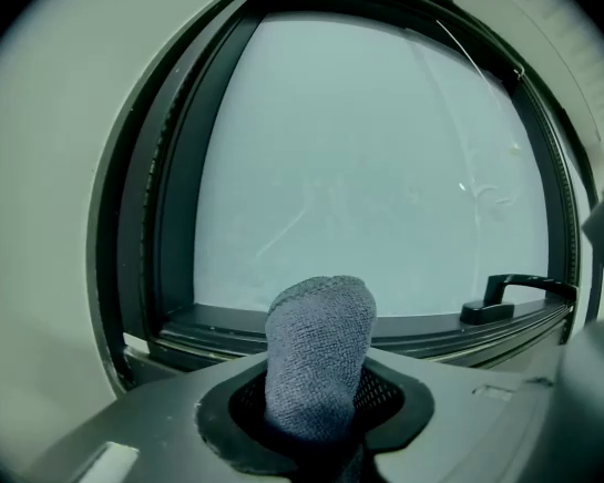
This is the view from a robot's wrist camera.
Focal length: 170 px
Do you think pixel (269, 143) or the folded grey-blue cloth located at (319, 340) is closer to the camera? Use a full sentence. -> Between pixel (269, 143) and the folded grey-blue cloth located at (319, 340), the one closer to the camera is the folded grey-blue cloth located at (319, 340).
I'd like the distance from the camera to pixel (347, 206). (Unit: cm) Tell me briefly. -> Pixel (347, 206) sits 18.7 cm from the camera.
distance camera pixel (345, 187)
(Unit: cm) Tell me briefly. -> Along the camera's viewing axis, pixel (345, 187) is 18.8 cm out.
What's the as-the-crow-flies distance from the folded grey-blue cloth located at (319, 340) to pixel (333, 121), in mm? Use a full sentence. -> The distance of the folded grey-blue cloth located at (319, 340) from pixel (333, 121) is about 242 mm.
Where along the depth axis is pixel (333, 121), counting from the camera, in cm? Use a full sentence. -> In this image, the depth of pixel (333, 121) is roughly 19.4 cm.
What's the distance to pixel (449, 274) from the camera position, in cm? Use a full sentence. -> The estimated depth of pixel (449, 274) from the camera is 17.9 cm.
